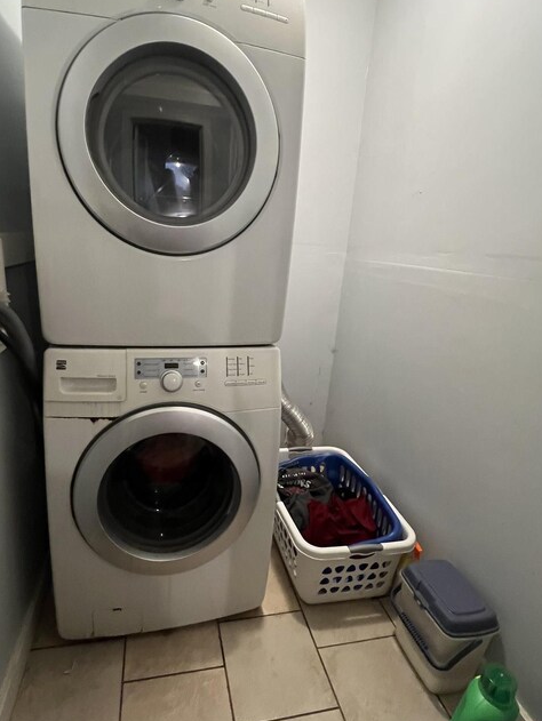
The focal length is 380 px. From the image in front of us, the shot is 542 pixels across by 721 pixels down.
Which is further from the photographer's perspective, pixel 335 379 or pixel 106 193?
pixel 335 379

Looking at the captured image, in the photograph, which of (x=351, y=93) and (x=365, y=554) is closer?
(x=365, y=554)

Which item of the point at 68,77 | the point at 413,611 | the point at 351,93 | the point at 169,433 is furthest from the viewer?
the point at 351,93

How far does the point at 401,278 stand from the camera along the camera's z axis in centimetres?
129

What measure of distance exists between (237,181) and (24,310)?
660 millimetres

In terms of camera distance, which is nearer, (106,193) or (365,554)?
(106,193)

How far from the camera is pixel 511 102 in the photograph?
2.97ft

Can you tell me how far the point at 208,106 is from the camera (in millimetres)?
755

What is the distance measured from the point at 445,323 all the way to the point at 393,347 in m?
0.24

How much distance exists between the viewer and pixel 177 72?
0.72m

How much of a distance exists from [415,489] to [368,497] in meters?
0.17

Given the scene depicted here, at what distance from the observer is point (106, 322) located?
2.49ft

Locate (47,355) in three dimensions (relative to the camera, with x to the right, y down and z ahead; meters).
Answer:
(-0.47, -0.01, 0.74)

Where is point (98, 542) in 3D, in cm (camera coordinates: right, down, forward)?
(-39, 41, 84)

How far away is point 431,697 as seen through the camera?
102cm

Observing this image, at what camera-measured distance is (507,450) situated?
94 cm

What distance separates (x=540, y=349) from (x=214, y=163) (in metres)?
0.80

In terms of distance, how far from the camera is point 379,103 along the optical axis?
4.52 ft

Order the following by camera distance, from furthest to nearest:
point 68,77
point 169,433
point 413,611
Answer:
point 413,611 → point 169,433 → point 68,77

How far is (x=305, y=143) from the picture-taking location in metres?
1.44

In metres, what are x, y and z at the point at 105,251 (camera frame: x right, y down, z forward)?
(-0.33, -0.22, 0.71)

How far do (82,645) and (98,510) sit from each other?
1.47 feet

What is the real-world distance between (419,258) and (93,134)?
96 cm
